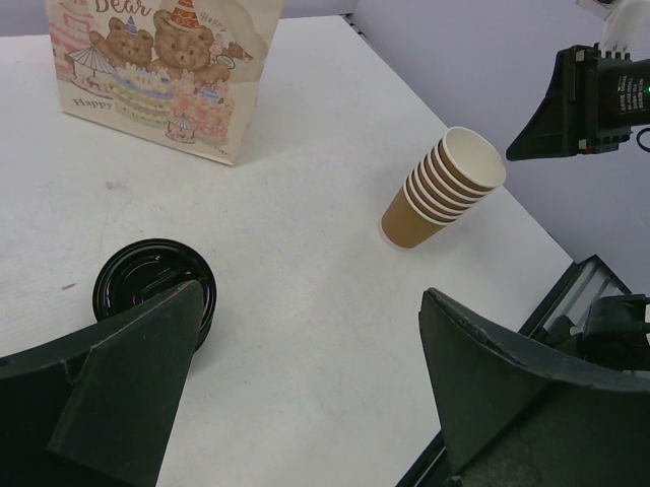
Operator: At what distance from the camera does pixel column 363, row 356 appear? No need to be exact.
Robot: 463mm
Operator: i need the depth for pixel column 536, row 49
No need to be exact.
Robot: 692mm
Operator: Tell me if pixel column 382, row 325 is farther away than pixel column 256, row 339. True or false?
Robot: true
Operator: Give the 3D distance separating pixel column 67, row 121 and pixel column 478, row 100. No need to be exact.
Robot: 713mm
